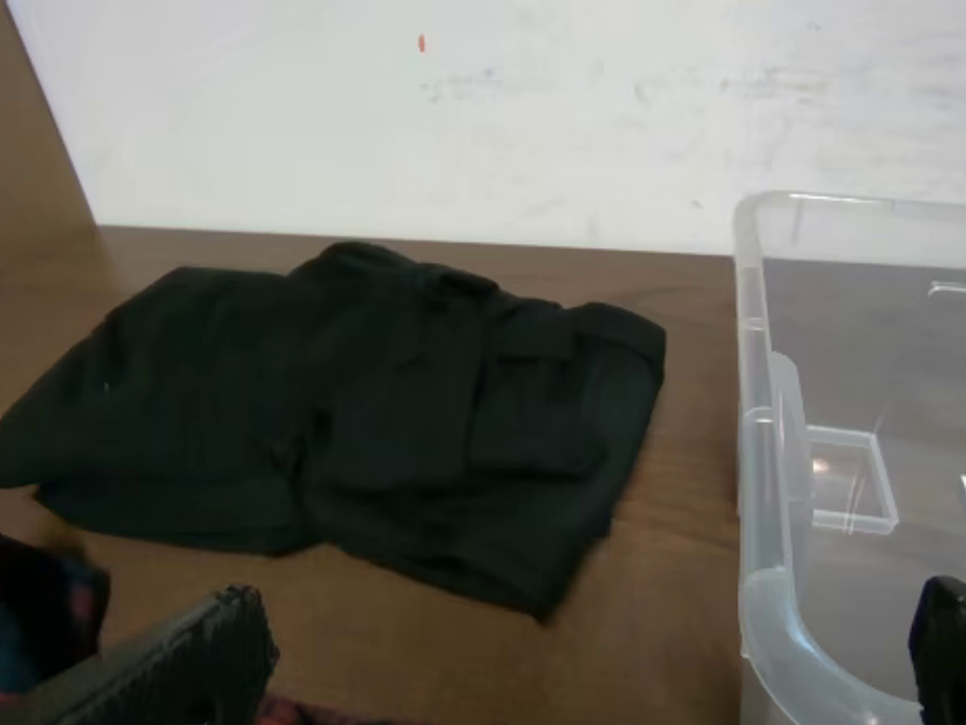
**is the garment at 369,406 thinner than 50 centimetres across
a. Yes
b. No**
a.

